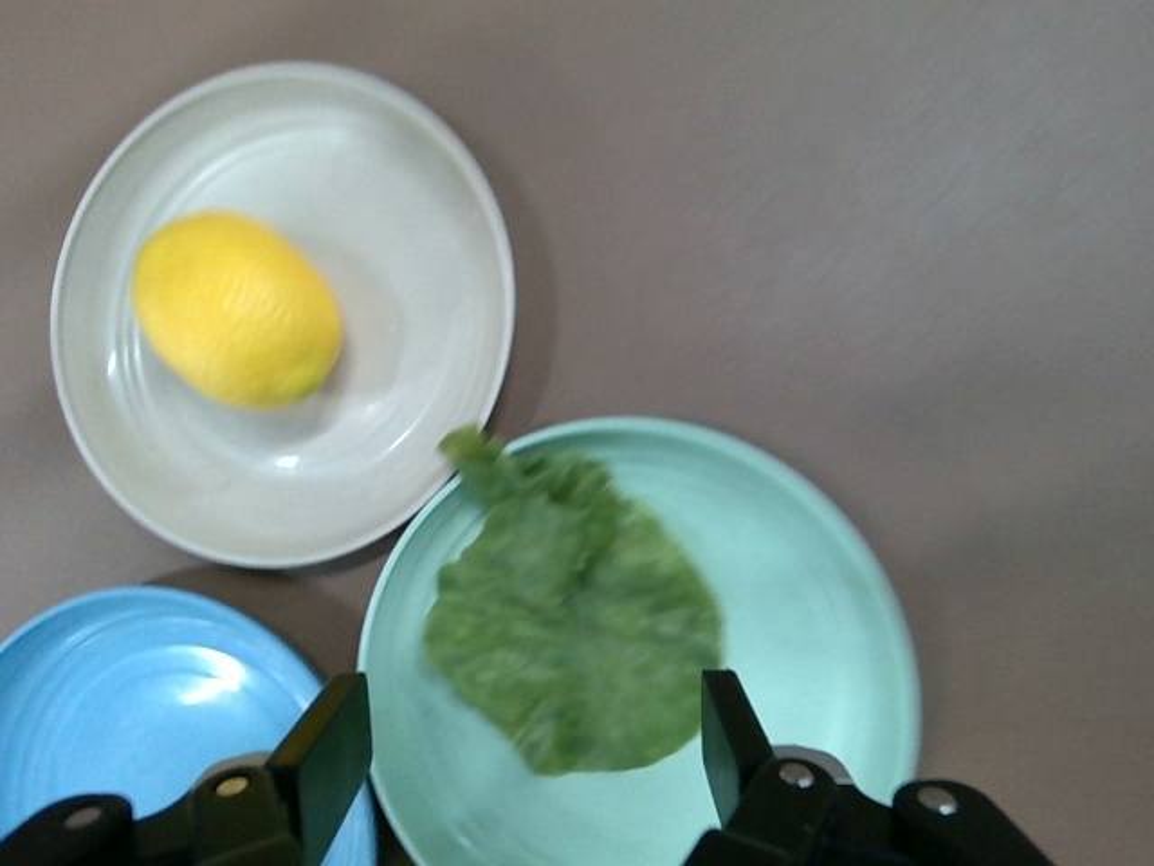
which one's actually smaller, the lettuce or the lemon?
Answer:
The lemon
The lemon stays where it is. Does the lettuce need to be moved left or right to reach it?
Answer:
Left
Which way along the image's horizontal axis does the blue plate at (134, 686) need to go to meet the lettuce? Reply with left or right.
Answer:
Right
Is the blue plate at (134, 686) down or up from the lemon, going by the image?
Answer:
Down
Compared with the lettuce, is the lemon down or up in the picture?
Answer:
Up
